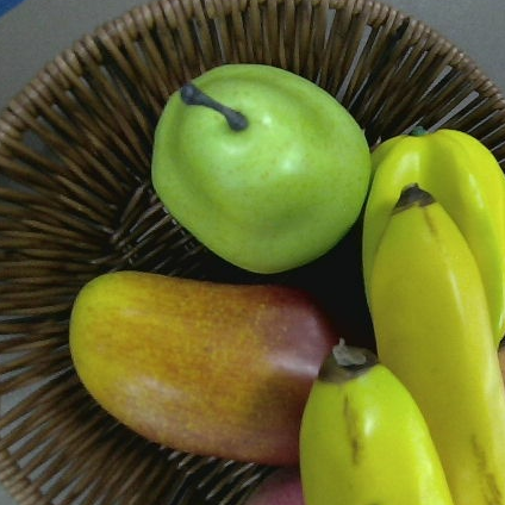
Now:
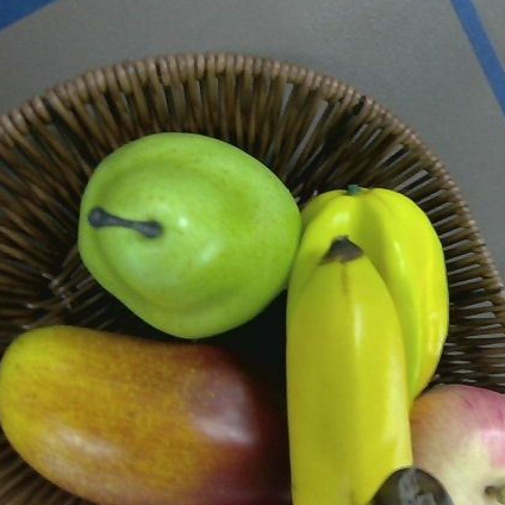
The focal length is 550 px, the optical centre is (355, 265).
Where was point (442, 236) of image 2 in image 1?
[502, 162]
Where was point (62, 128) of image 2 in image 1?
[113, 68]
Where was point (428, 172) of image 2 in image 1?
[479, 93]
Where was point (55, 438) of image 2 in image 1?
[133, 379]
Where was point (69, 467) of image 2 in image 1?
[149, 408]
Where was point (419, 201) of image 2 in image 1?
[474, 127]
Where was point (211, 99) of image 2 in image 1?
[254, 32]
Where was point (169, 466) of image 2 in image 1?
[249, 400]
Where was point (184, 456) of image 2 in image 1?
[262, 390]
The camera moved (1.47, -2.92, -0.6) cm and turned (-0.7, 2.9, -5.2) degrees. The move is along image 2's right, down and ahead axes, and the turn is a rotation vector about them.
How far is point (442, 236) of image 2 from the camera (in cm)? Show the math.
In image 1: (502, 162)
Lens distortion: small
Corrected for the turn = (502, 162) rotated by (0.7, -2.9, 5.2) degrees = (482, 169)
Disparity in y = 169 - 236 = -67 px
Pixels from centre = 169 - 265 = -96 px
Depth = (focal length * move down - pixels from centre * move ahead) / disparity = (550 * (-2.92) - (-96) * (-0.6)) / (-67) = (-1606 - 57.6) / (-67) = -1663.6 / (-67) = 24.8 cm
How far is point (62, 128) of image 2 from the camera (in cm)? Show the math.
In image 1: (113, 68)
Lens distortion: small
Corrected for the turn = (113, 68) rotated by (0.7, -2.9, 5.2) degrees = (98, 33)
Disparity in y = 33 - 128 = -95 px
Pixels from centre = 33 - 265 = -232 px
Depth = (focal length * move down - pixels from centre * move ahead) / disparity = (550 * (-2.92) - (-232) * (-0.6)) / (-95) = (-1606 - 139.2) / (-95) = -1745.2 / (-95) = 18.4 cm
